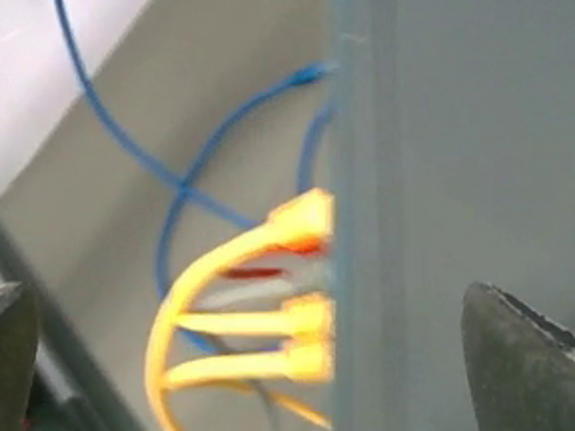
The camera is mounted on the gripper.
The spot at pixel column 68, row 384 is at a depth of 70.0 cm.
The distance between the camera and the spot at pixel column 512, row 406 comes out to 12.2 cm.
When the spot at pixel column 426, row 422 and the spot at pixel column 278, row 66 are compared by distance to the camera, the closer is the spot at pixel column 426, row 422.
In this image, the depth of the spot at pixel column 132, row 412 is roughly 65.0 cm.
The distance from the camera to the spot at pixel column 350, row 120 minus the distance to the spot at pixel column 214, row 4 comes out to -57.1 cm.
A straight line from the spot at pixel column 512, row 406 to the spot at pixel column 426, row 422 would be 6.2 cm long.
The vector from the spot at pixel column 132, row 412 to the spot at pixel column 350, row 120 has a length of 48.2 cm.
